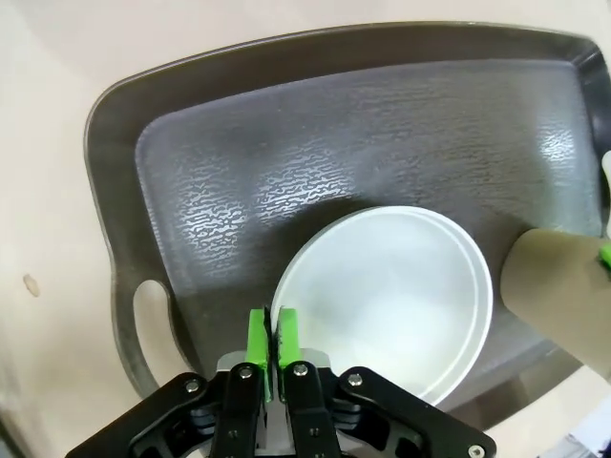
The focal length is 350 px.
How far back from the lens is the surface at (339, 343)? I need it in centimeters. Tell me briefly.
Looks like 18.0cm.
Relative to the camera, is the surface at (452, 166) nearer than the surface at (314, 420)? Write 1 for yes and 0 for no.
0
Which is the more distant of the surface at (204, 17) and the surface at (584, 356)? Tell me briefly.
The surface at (204, 17), by depth.
